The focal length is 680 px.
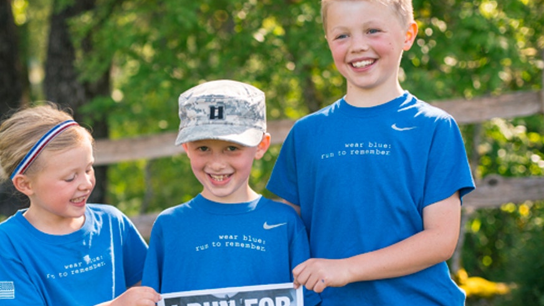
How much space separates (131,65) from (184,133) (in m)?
4.65

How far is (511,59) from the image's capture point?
5524mm

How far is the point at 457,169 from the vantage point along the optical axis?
7.48ft

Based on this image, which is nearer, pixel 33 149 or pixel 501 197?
pixel 33 149

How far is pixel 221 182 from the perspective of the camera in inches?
91.1

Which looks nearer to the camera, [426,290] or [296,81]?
[426,290]

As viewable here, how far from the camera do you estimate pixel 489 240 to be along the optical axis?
775cm

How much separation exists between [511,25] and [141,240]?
4091 mm

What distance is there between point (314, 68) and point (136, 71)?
1.64m

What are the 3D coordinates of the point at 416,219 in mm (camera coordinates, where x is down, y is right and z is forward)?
(222, 486, 2323)

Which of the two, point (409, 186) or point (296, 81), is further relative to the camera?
point (296, 81)

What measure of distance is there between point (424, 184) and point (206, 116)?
2.51 feet

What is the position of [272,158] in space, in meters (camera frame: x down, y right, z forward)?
(0.05, 0.00, 6.19)

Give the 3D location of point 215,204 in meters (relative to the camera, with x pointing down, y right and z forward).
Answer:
(0.18, -0.20, 2.34)

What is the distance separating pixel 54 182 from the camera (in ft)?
7.71

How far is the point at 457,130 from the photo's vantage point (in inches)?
92.6

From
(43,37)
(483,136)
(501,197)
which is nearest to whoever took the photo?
(501,197)

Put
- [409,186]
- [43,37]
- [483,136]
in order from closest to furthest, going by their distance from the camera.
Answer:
[409,186] < [483,136] < [43,37]

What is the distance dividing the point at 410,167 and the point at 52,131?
1.25 m

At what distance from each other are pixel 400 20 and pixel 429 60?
12.0 ft

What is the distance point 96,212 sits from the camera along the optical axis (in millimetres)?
2532

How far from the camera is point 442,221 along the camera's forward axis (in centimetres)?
228

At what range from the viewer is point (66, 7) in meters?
7.02
